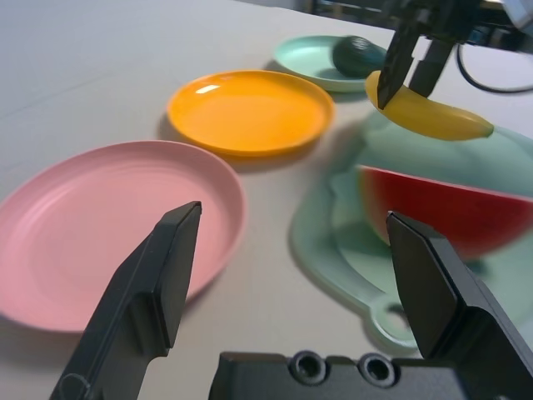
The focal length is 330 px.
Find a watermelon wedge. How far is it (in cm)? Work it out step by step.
Location: (478, 220)
Opposite edges: (362, 202), (522, 234)
Span in the image = sqrt((522 - 362)^2 + (234 - 202)^2) = 163 px
True span: about 10.7 cm
Distance = focal length * true span / span in the image = 330 * 10.7 / 163 = 21.7 cm
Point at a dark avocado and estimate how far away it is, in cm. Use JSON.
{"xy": [358, 57], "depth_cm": 46.2}
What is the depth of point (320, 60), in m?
0.538
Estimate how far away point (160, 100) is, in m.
0.437
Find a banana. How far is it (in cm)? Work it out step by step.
Location: (430, 118)
Opposite edges: (417, 132), (431, 100)
Span in the image = sqrt((431 - 417)^2 + (132 - 100)^2) = 35 px
True span: about 3.3 cm
Distance = focal length * true span / span in the image = 330 * 3.3 / 35 = 31.1 cm
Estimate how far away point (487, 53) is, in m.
0.571
